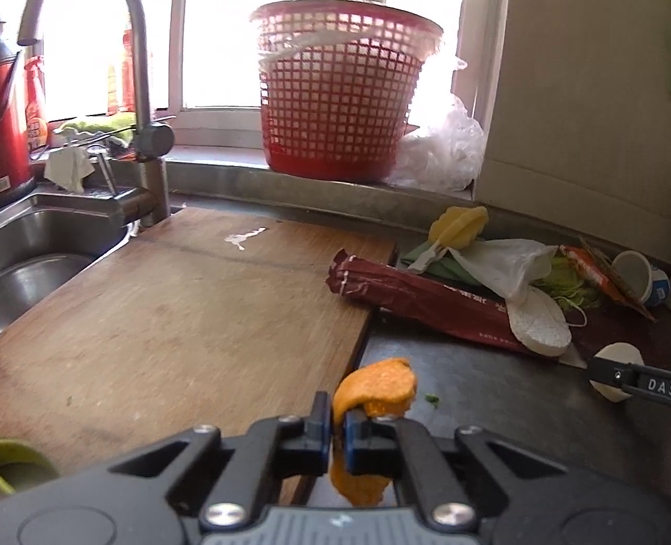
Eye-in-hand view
How far is the red basket @ (343,86) located from the counter @ (499,414)?
About 0.346 metres.
From the camera's viewpoint, is the red basket @ (343,86) closer in than the counter @ (499,414)?
No.
If I'm looking through this camera, how far away is point (139,518)?
About 0.051 metres.
Along the viewing direction, how far away is point (82,430)?
About 0.168 metres.
